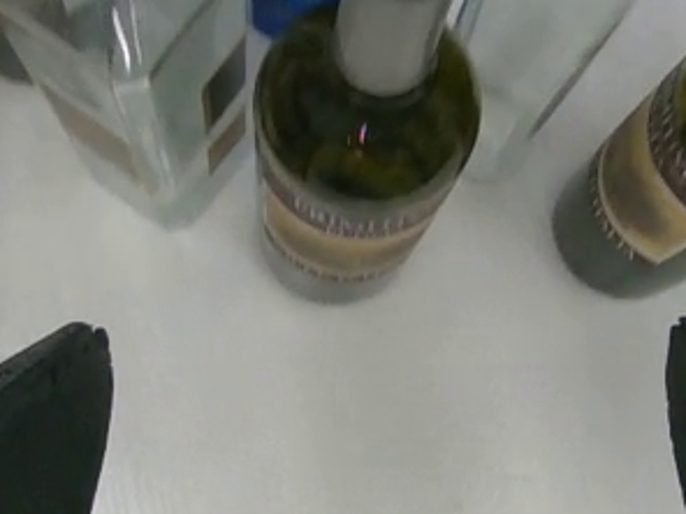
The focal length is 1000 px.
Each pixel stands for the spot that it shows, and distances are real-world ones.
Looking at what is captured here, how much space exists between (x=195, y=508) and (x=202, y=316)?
89mm

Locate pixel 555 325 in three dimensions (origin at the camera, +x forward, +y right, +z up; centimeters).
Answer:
(49.7, 10.6, -3.4)

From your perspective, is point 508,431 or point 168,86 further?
point 508,431

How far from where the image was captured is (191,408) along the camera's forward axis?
0.476m

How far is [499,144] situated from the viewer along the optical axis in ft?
1.486

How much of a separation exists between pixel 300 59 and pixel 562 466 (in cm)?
26.9

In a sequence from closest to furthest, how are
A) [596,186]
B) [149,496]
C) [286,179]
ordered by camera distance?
[286,179] < [596,186] < [149,496]

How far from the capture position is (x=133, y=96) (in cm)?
32.5

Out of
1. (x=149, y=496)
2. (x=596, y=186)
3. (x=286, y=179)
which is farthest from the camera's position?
(x=149, y=496)

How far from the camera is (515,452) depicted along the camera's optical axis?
1.579ft

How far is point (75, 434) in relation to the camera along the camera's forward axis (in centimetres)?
13.4

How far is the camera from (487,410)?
0.485 meters

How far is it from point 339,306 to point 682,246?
0.566 feet

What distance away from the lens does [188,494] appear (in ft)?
1.532

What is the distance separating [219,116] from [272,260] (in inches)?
3.34

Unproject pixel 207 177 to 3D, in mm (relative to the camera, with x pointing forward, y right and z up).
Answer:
(455, -60, 36)

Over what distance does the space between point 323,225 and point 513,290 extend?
0.596 feet

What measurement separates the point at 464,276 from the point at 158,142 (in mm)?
188

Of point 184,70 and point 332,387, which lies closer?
point 184,70

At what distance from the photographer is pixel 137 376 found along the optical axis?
1.566 feet

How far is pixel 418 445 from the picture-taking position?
479 mm

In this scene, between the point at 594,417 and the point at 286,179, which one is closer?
the point at 286,179

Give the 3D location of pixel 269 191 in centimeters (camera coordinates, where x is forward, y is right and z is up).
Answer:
(35.4, -2.5, 2.3)
